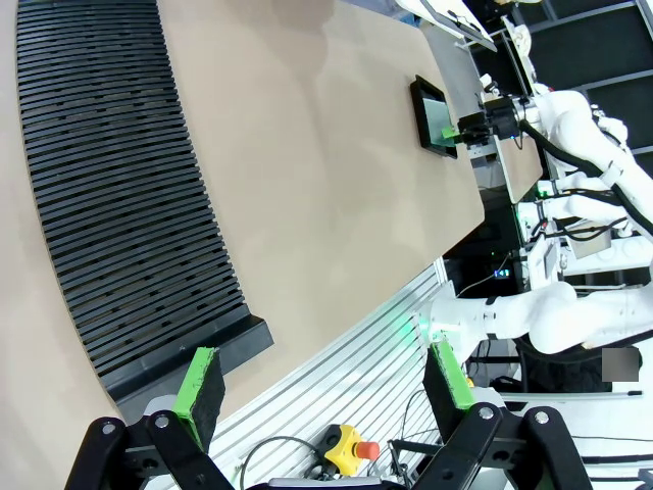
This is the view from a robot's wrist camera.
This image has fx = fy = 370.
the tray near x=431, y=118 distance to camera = 830 mm.
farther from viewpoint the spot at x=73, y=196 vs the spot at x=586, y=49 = The spot at x=586, y=49.
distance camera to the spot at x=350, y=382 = 748 mm.
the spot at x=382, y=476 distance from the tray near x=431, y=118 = 868 mm.
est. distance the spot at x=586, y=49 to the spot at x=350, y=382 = 4652 mm.
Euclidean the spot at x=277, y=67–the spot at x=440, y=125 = 503 mm.
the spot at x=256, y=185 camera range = 458 mm.
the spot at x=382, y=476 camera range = 769 mm.
